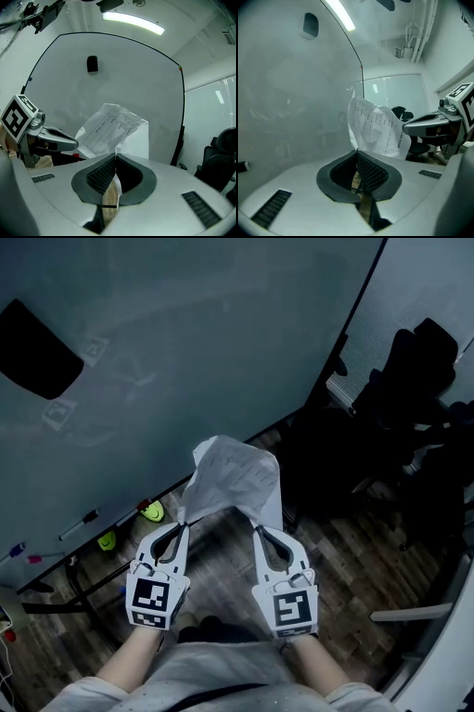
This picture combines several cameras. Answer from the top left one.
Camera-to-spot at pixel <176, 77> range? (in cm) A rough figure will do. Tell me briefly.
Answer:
40 centimeters.
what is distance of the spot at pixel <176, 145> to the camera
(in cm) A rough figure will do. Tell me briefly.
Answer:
Depth: 39 centimeters.
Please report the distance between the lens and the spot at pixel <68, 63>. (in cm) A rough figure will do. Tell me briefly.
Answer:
I'd estimate 28 centimeters.
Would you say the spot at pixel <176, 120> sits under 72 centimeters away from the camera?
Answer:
Yes
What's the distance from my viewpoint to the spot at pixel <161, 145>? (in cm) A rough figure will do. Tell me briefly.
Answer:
I'd estimate 36 centimeters.
